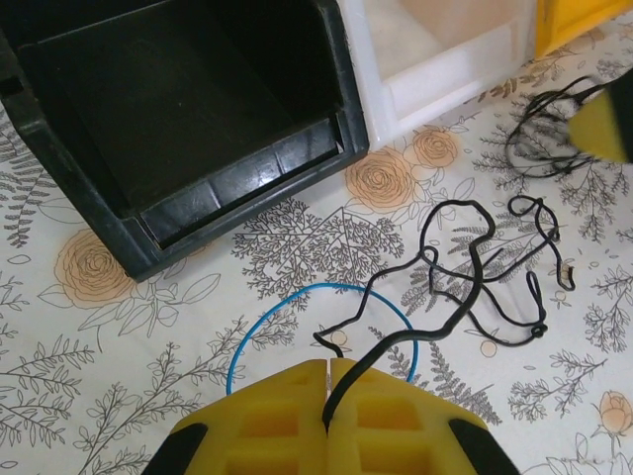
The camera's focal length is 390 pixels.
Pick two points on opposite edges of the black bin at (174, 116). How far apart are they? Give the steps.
True size ≈ 13.0 cm
Opposite edges: (24, 140), (367, 140)
Size in the image = 367 − 24 = 343 px
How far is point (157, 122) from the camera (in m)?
0.207
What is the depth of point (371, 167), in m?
0.216
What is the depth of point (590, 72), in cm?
26.6
